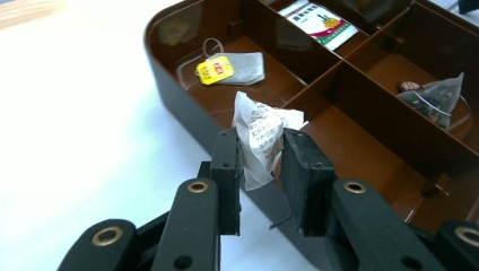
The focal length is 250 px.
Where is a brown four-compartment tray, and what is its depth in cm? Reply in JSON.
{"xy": [388, 149], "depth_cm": 21.9}
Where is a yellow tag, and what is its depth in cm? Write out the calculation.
Location: (215, 69)
Opposite edges: (200, 75), (229, 64)
Size in the image = sqrt((229 - 200)^2 + (75 - 64)^2) = 31 px
Physical size: about 3.1 cm
Distance = focal length * physical size / size in the image = 250 * 3.1 / 31 = 25.0 cm
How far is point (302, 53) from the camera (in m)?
0.231
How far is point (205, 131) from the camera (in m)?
0.179
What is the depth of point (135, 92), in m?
0.234
